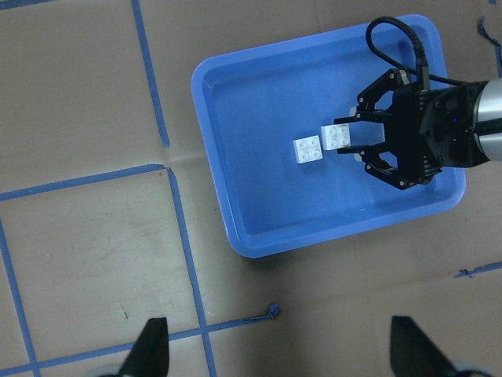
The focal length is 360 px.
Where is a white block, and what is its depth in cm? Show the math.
Location: (307, 148)
Edges: (295, 152), (320, 146)
Size in pixels = √((320 − 295)² + (152 − 146)²) = 26 px
Physical size ≈ 3.4 cm
Depth = focal length × physical size / size in pixels = 360 × 3.4 / 26 = 47.1 cm
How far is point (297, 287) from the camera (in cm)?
52.2
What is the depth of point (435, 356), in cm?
11.3
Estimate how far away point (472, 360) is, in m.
0.548
